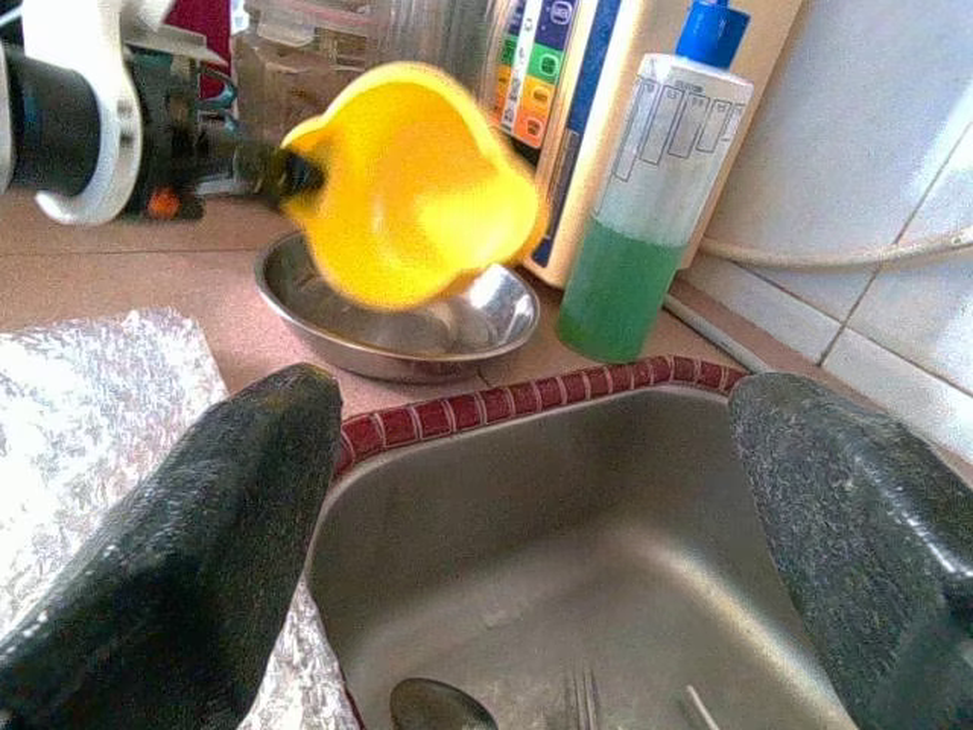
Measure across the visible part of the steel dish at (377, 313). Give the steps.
Physical size: about 13.8 cm
Edge pixels: (262, 295), (529, 338)
Size in pixels = sqrt((529 - 262)^2 + (338 - 295)^2) = 270 px
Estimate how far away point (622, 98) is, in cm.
34.8
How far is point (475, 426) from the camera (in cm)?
32.1
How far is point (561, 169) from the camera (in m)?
0.39
